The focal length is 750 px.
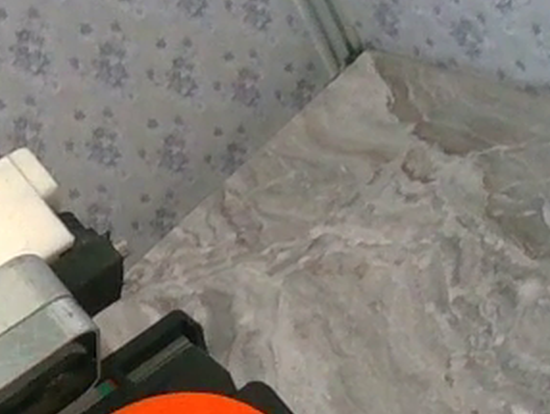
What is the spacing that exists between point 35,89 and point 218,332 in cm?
30.8

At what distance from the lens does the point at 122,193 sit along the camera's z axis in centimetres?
84.4

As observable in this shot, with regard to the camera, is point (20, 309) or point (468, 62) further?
point (468, 62)

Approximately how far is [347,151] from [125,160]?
24.4cm

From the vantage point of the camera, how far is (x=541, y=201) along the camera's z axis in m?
0.62

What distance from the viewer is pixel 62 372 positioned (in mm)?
152

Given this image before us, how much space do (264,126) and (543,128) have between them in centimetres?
34.5

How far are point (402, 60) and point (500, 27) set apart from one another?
0.486ft

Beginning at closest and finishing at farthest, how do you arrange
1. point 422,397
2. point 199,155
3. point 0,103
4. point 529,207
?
1. point 422,397
2. point 529,207
3. point 0,103
4. point 199,155

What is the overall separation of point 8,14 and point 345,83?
366 mm

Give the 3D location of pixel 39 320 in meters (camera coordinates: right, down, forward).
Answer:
(-0.046, 0.022, 0.143)

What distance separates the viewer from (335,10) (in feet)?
2.94

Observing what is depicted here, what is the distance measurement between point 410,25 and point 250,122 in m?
0.21

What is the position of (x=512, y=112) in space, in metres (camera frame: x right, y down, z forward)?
(0.211, -0.083, 0.710)

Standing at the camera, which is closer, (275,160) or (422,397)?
(422,397)

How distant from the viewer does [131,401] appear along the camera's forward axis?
19.7cm

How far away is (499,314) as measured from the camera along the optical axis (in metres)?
0.57

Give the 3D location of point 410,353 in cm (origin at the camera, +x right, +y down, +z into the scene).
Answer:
(10.2, 11.1, 57.5)

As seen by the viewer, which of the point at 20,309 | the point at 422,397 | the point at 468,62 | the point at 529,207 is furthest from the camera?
the point at 468,62

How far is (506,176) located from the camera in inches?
25.99

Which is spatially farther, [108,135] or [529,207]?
[108,135]

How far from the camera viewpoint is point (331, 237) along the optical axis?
0.70 metres

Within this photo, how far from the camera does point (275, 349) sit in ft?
2.08
